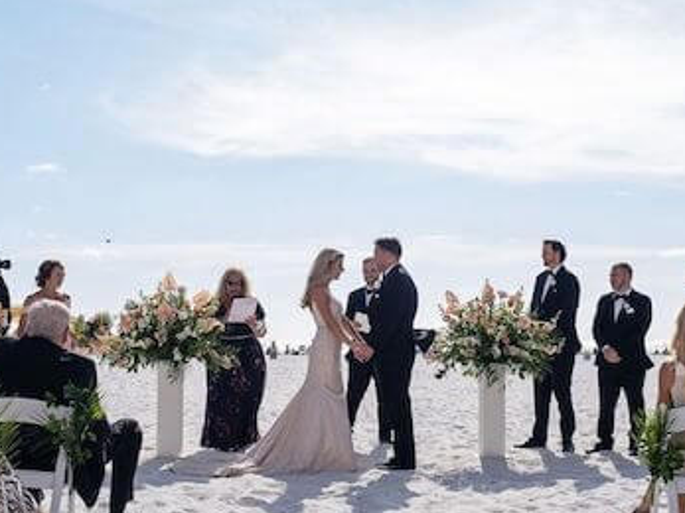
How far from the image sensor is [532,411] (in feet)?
79.5

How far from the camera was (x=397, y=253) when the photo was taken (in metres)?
14.4

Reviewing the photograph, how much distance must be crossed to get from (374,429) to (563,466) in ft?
18.6

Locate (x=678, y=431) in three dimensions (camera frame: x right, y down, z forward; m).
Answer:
(2.13, 1.11, 8.45)

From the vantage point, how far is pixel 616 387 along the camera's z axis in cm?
1583

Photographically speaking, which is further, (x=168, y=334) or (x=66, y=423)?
(x=168, y=334)

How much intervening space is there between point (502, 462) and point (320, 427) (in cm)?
224

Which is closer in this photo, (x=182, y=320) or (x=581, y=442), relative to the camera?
(x=182, y=320)

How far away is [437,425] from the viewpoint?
20.5 m

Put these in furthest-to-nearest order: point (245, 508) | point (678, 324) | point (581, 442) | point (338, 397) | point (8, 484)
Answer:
1. point (581, 442)
2. point (338, 397)
3. point (245, 508)
4. point (678, 324)
5. point (8, 484)

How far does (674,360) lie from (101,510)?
493cm

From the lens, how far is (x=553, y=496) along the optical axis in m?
12.6

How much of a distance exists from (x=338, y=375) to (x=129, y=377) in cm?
2460

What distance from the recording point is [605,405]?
1599cm

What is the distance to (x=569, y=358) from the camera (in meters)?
16.2

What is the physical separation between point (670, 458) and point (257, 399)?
745cm

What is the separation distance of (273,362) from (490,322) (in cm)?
3619

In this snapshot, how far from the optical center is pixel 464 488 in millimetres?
13190

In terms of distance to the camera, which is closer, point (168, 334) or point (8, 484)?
point (8, 484)

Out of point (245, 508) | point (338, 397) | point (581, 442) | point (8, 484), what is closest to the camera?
point (8, 484)

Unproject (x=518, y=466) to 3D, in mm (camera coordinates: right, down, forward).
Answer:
(1956, 2341, 14832)

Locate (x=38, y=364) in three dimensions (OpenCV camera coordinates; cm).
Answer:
(-215, 76, 939)

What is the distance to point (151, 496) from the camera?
1201cm
